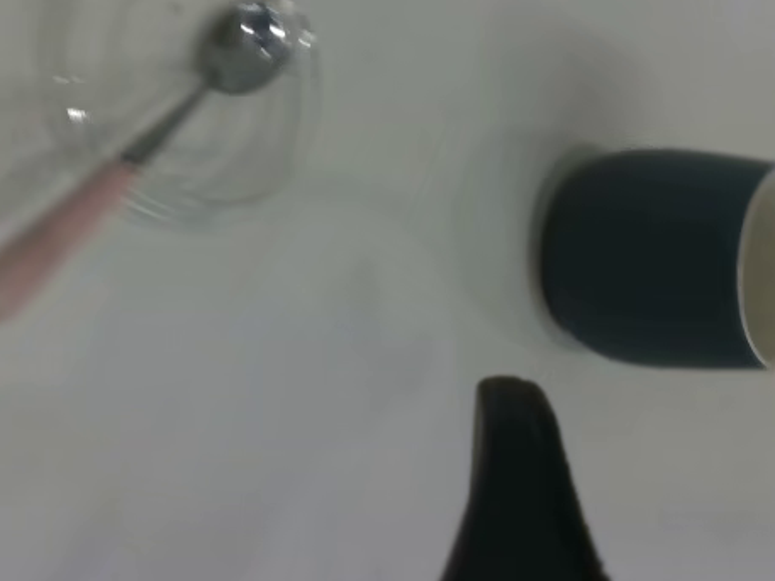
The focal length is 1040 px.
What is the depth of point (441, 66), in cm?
40.3
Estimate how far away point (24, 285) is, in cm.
28.5
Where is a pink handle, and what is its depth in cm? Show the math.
Position in the image: (19, 271)
Endpoints: (35, 225), (69, 258)
Span in the image = √((69 - 35)² + (258 - 225)²) = 47 px
Real span ≈ 1.3 cm
Depth = focal length × real span / span in the image = 1040 × 1.3 / 47 = 28.8 cm
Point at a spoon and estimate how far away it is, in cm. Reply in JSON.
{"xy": [245, 51], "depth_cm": 33.5}
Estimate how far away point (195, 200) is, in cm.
32.4
